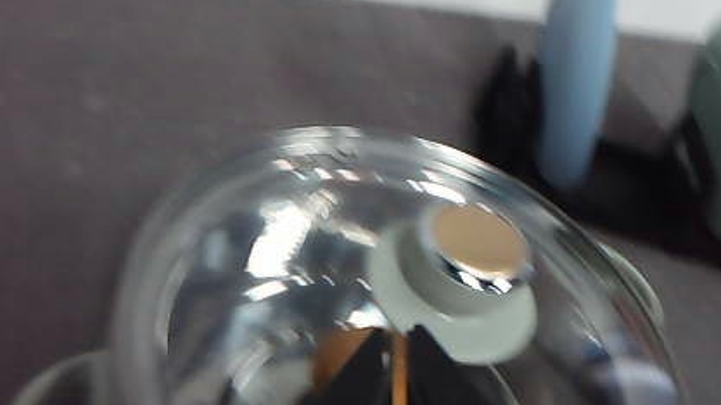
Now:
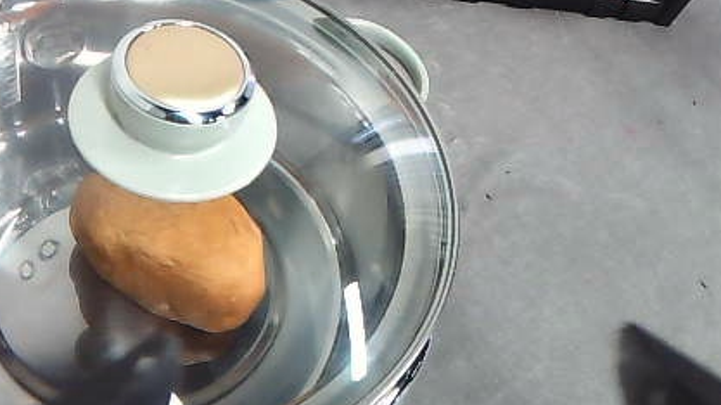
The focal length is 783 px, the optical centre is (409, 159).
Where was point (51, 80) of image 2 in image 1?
[330, 243]
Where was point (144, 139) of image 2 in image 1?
[424, 292]
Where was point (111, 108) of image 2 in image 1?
[403, 262]
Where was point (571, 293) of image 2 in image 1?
out of view
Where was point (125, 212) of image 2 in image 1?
hidden
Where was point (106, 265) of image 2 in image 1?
out of view
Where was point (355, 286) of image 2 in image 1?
out of view
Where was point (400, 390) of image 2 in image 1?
out of view
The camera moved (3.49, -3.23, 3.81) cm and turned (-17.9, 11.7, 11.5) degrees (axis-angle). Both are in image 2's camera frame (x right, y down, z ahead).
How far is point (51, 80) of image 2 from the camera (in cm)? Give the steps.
In image 1: (330, 243)
Lens distortion: small
Without the rotation = (330, 243) rotated by (17.9, -11.7, -11.5) degrees = (155, 27)
Shift in x = 155 − 51 = 104 px
Pixels from centre = 155 − 409 = -254 px
Depth = (focal length × move right − pixels from centre × move ahead) / shift = (783 × 3.49 − (-254) × 3.81) / 104 = (2732.67 − (-967.74)) / 104 = 3700.41 / 104 = 35.6 cm
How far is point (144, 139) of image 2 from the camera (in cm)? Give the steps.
In image 1: (424, 292)
Lens distortion: small
Without the rotation = (424, 292) rotated by (17.9, -11.7, -11.5) degrees = (264, 57)
Shift in x = 264 − 144 = 120 px
Pixels from centre = 264 − 409 = -145 px
Depth = (focal length × move right − pixels from centre × move ahead) / shift = (783 × 3.49 − (-145) × 3.81) / 120 = (2732.67 − (-552.45)) / 120 = 3285.12 / 120 = 27.4 cm
